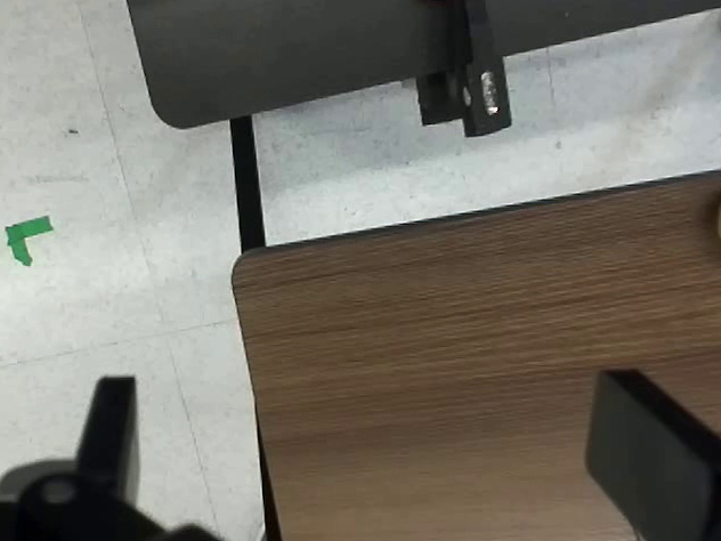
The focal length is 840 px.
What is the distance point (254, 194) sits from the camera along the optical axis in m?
1.102

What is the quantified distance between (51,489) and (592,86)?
129.9cm

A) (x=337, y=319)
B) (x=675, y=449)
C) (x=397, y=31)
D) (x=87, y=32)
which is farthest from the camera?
(x=87, y=32)

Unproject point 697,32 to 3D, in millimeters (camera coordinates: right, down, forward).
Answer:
(473, -338, 1308)

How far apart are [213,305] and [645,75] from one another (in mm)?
732

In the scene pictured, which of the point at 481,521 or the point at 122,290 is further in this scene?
the point at 122,290

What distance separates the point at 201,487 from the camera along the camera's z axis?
1469 millimetres

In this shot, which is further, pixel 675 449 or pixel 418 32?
pixel 418 32

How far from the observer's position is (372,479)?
1.953 feet

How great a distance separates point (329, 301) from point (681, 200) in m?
0.221

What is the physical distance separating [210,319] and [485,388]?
853 mm

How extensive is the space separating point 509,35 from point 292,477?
1.072 ft

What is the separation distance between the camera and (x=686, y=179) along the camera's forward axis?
0.550 m

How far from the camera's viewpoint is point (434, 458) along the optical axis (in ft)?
1.944

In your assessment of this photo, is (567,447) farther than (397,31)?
Yes

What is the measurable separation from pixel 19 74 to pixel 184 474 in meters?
0.732

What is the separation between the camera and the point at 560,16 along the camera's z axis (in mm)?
447

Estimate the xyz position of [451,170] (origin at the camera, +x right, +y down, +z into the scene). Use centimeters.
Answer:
(13.4, -15.2, 132.8)

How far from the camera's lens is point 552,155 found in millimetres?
1339

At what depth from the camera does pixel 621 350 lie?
1.886 feet

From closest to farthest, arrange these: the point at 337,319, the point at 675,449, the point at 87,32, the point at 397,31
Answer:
the point at 675,449, the point at 397,31, the point at 337,319, the point at 87,32

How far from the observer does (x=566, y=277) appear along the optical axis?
55.9cm

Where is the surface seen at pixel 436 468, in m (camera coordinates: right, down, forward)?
(0.052, 0.139, 0.595)
